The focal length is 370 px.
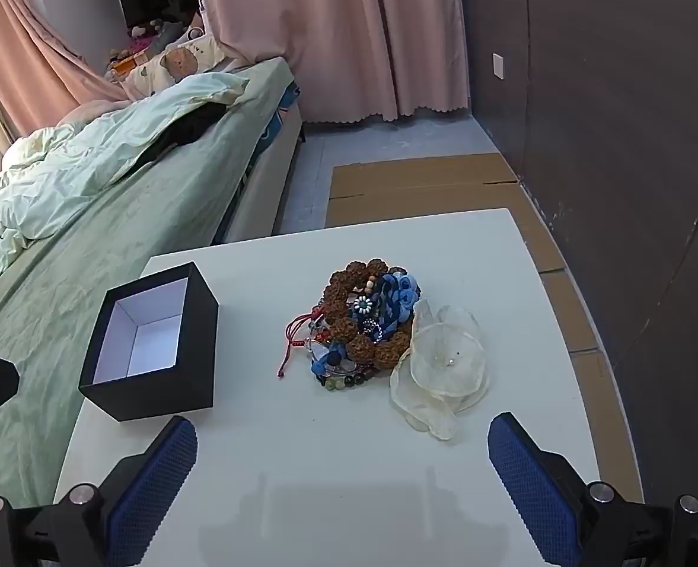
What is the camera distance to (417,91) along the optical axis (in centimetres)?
153.8

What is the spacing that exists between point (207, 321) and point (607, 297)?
80.7 centimetres

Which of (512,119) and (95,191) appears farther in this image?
(512,119)

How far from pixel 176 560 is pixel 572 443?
11.32 inches

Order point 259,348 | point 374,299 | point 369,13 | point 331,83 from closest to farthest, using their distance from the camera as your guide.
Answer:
point 374,299, point 259,348, point 369,13, point 331,83

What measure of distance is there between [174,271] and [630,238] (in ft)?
2.542

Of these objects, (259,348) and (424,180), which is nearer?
(259,348)

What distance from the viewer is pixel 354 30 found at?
1.324 m

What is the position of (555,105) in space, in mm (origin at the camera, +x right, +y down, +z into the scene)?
(552, -490, 784)

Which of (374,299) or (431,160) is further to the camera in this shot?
(431,160)

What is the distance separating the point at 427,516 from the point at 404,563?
34 mm

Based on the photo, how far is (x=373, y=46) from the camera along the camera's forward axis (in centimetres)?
133.9

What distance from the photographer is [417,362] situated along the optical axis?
0.238m

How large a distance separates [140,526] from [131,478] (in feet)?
0.040

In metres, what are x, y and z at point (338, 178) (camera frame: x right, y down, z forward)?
(-0.040, -0.411, 1.392)

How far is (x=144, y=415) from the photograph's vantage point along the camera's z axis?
26.8cm

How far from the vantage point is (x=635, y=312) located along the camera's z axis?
1.862 feet

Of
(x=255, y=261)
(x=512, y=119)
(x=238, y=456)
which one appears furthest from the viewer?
(x=512, y=119)

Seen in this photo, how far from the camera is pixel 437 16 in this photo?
48.40 inches

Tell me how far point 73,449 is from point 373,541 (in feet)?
0.965

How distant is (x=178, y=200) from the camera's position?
22.68 inches

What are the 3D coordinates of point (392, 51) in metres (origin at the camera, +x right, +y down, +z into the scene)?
(0.194, -1.029, 1.372)

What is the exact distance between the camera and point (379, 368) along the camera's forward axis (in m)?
0.253
